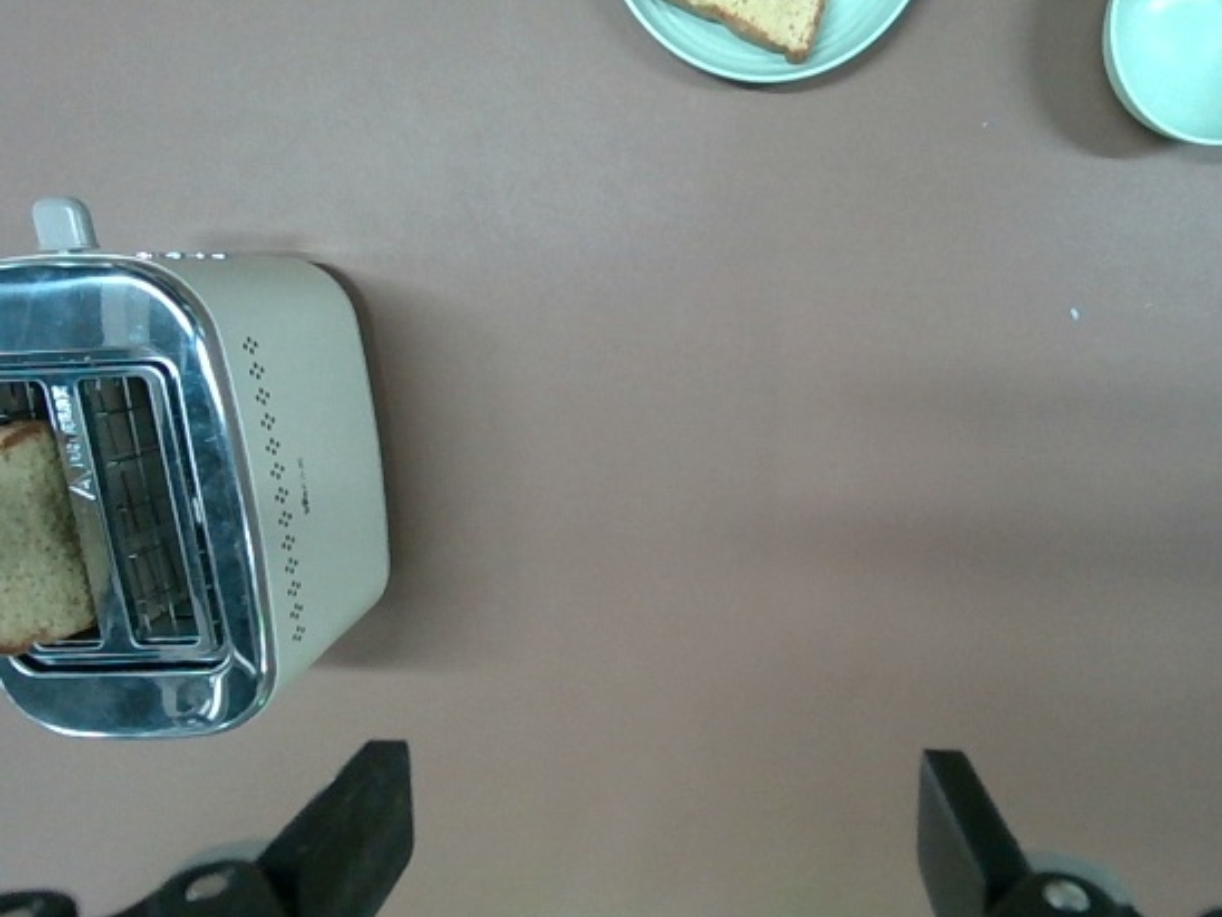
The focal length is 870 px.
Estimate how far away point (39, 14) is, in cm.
54.0
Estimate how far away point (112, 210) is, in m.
0.566
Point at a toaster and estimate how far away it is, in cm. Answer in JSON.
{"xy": [201, 387], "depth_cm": 41.1}
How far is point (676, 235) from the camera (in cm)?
56.1
